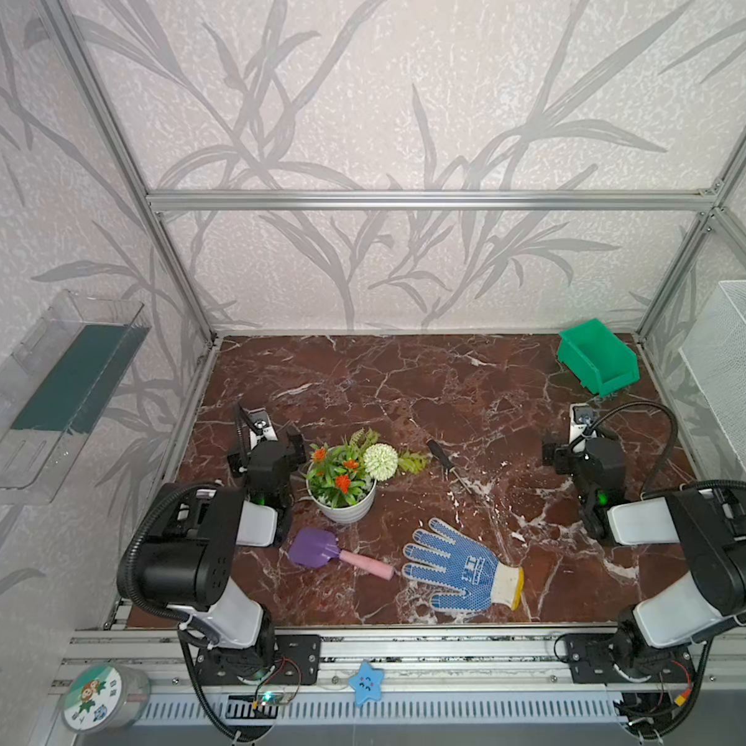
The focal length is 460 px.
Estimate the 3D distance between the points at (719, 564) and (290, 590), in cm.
67.2
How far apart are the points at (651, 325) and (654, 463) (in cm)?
42.0
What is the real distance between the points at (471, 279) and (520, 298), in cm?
14.8
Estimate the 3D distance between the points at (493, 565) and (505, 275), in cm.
67.9
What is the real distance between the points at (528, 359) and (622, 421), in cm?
26.9
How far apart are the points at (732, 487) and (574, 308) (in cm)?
77.3
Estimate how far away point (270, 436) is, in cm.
83.7
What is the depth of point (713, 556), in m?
0.470
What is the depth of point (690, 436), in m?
1.089
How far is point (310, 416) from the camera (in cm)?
107.0
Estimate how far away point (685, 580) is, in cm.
54.4
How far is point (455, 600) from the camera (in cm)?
81.1
